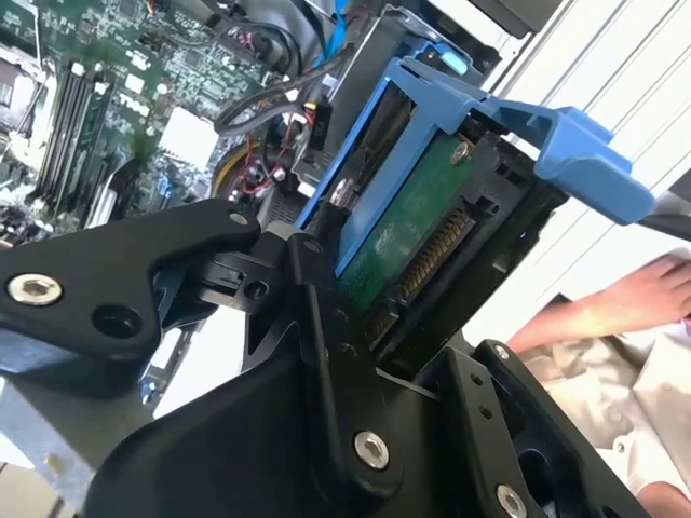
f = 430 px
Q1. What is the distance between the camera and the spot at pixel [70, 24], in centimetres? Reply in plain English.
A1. The estimated depth of the spot at pixel [70, 24] from the camera is 35.3 centimetres.

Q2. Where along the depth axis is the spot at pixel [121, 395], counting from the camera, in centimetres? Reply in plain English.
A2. From where the picture was taken, the spot at pixel [121, 395] is about 6.9 centimetres away.

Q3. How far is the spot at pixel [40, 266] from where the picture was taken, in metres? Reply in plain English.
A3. From the lens, the spot at pixel [40, 266] is about 0.069 metres away.

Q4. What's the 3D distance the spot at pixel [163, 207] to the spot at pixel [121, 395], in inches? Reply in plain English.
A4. A straight line from the spot at pixel [163, 207] to the spot at pixel [121, 395] would be 15.7 inches long.

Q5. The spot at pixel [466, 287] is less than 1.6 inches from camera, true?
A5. nope

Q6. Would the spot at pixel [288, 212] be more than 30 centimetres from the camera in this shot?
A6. yep

